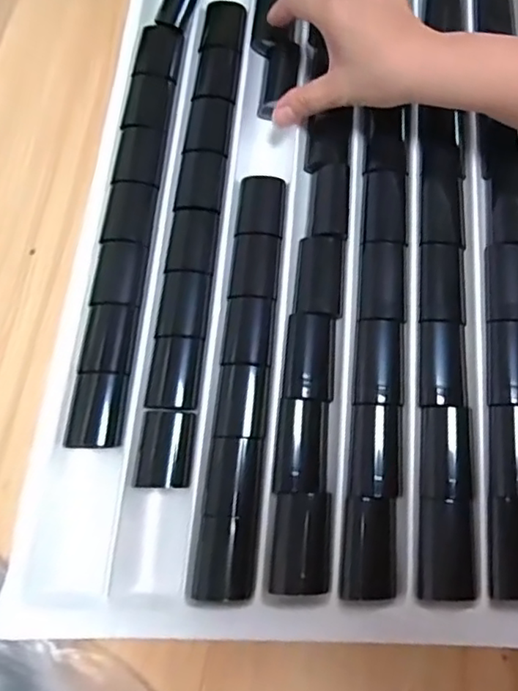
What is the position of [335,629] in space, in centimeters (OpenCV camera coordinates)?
(5.1, 16.1, 35.6)

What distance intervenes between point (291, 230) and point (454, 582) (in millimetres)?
255

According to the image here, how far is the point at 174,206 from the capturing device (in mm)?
447

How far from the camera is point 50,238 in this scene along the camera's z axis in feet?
1.57

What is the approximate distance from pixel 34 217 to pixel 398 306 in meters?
0.28

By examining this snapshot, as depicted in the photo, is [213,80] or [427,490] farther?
[213,80]

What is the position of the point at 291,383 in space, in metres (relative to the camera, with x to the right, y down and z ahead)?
(0.027, 0.022, 0.396)

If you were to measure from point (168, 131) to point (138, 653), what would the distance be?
0.35 m

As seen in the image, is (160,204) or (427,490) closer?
(427,490)

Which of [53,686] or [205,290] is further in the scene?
[205,290]

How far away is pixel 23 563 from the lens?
41.2 centimetres

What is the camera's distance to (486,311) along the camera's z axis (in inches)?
14.96

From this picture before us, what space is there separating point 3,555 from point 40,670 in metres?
0.08

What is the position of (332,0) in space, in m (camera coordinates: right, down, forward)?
(0.053, -0.239, 0.385)

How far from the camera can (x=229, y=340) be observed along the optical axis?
16.27 inches

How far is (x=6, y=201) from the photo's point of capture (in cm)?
48.7

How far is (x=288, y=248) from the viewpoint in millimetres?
421

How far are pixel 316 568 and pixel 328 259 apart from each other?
0.20 metres

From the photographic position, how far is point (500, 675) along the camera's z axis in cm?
35.1

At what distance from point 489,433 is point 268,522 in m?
0.15

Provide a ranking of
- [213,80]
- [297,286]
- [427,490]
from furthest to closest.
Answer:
[213,80], [297,286], [427,490]

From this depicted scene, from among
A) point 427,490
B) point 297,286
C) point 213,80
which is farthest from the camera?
point 213,80

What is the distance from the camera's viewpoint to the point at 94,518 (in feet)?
1.36
